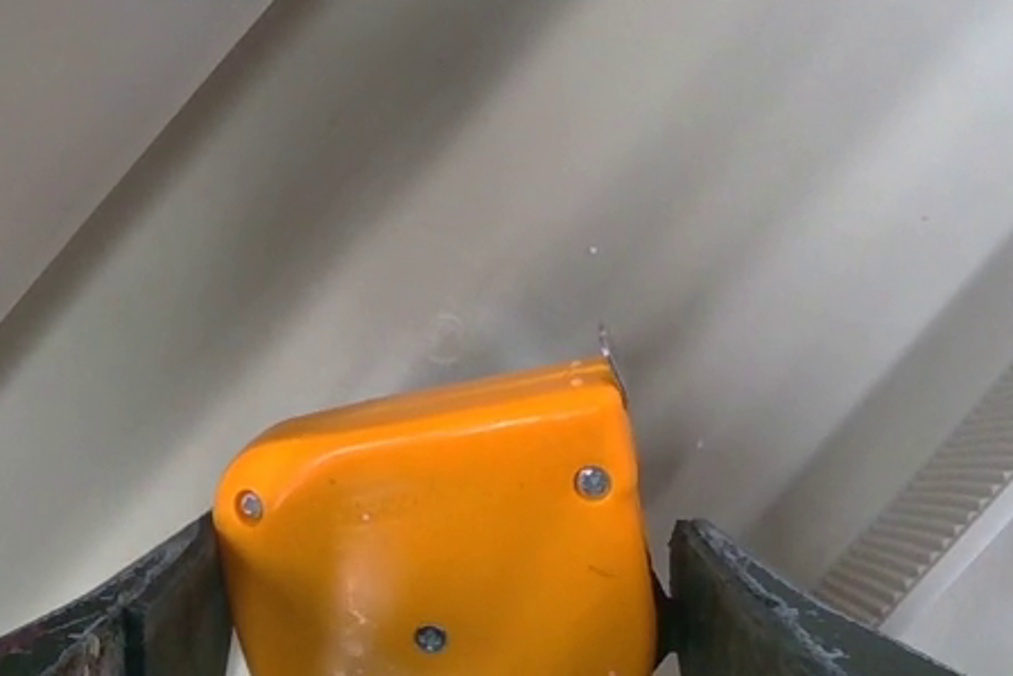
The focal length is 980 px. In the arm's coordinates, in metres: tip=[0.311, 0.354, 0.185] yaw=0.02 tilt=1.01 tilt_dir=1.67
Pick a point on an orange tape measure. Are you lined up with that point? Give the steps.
Orange tape measure: at (448, 579)
Spot straight below the gripper: (456, 541)
Gap right in the image ≈ 0.002 m
Gap up in the image ≈ -0.005 m
Image right, in the arm's axes = (cos(yaw), sin(yaw)) = (cos(0.02), sin(0.02)) = (1.000, 0.020)
Image up, in the arm's axes = (-sin(yaw), cos(yaw)) = (-0.020, 1.000)
Move = gap right × image right + gap up × image up = 0.002 × (1.000, 0.020) + (-0.005) × (-0.020, 1.000) = (0.002, -0.005) m
Goal = tip + move = (0.311, 0.354) + (0.002, -0.005) = (0.313, 0.349) m
Length of the move = √(0.002² + (-0.005)²) = 0.005 m
Lined up (within 0.02 m)? 0.005 < 0.02, so yes
